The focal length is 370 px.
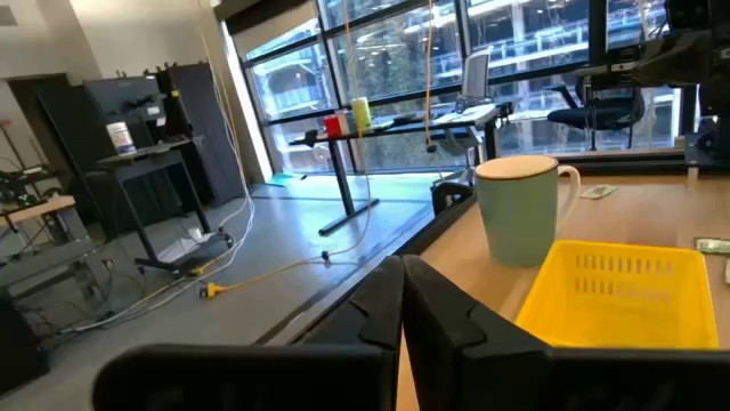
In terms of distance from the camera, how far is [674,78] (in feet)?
1.505

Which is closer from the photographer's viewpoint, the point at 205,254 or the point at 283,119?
the point at 205,254

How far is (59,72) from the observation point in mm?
3650

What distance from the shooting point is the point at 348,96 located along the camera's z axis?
386.8cm

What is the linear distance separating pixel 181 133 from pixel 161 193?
27.34 inches

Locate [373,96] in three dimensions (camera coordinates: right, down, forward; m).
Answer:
(0.054, -1.142, 3.700)

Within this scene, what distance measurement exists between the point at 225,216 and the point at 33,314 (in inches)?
66.63

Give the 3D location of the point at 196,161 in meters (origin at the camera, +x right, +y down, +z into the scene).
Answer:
(-1.835, -0.524, 3.936)

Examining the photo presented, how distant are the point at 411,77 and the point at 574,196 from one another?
320.9 centimetres

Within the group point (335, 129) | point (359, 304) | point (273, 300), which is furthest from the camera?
point (335, 129)

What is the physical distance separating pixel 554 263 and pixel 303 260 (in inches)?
90.39

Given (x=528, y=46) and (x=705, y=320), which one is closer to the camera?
(x=705, y=320)

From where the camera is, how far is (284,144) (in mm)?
4596

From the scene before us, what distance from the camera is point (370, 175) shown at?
4.078 meters

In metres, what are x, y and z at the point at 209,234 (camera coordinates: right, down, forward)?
(-1.418, 0.215, 3.286)

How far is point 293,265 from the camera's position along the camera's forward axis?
2.501 m

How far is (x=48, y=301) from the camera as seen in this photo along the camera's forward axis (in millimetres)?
2877

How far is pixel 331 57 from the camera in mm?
3773

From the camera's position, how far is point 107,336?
2183mm

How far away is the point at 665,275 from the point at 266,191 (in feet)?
14.896

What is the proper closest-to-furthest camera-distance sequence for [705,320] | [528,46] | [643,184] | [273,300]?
[705,320]
[643,184]
[273,300]
[528,46]

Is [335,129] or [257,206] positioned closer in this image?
[335,129]

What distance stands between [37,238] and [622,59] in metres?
3.792
